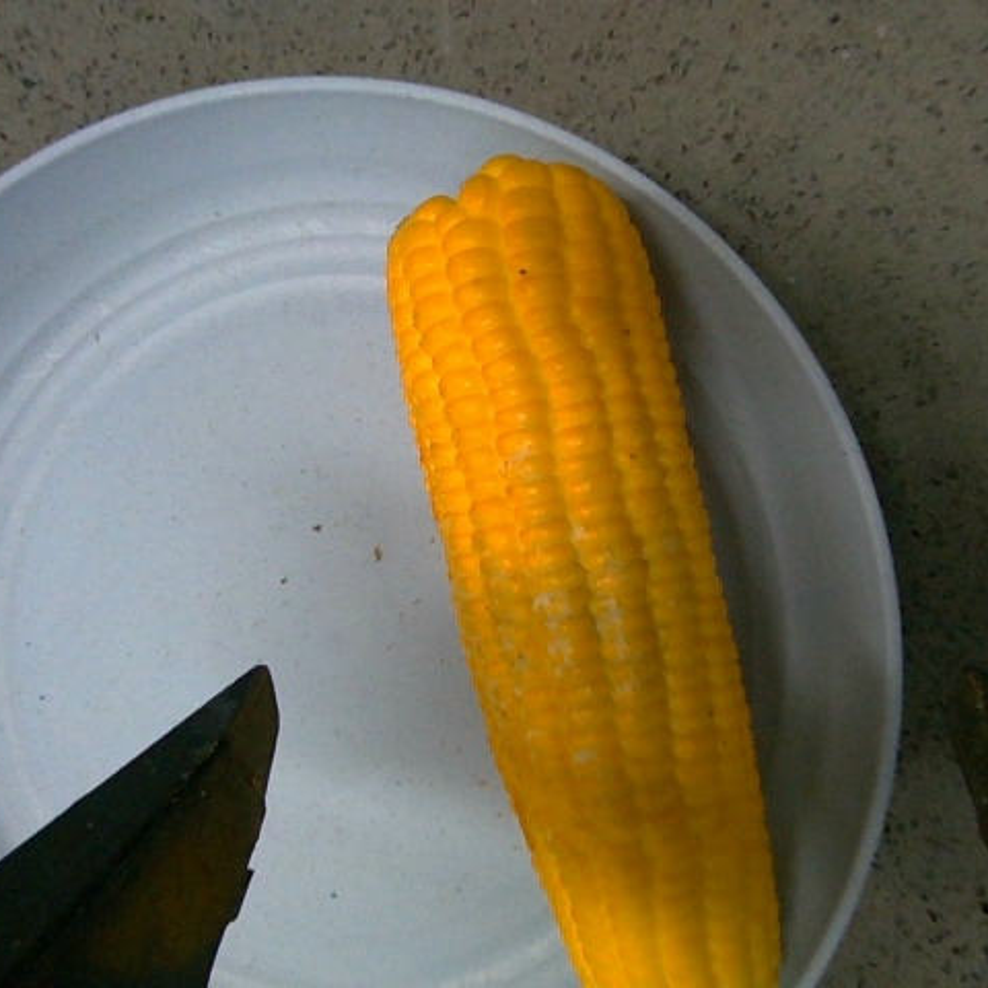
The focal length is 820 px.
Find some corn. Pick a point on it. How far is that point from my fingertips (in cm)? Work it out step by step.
Where the fingertips would meet: at (596, 688), depth ~ 10.0 cm
Corn: at (542, 396), depth ~ 12.6 cm
Forward = object depth - fingertip depth = 12.6 - 10.0 = 2.6 cm
Right of the fingertips ~ -0.6 cm
Down from the fingertips ~ -3.9 cm
Total distance = sqrt(forward**2 + right**2 + down**2) = sqrt(2.6**2 + (-0.6)**2 + (-3.9)**2) = 4.7 cm
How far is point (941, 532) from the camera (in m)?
0.172
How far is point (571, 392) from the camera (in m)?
0.125
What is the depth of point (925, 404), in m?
0.174
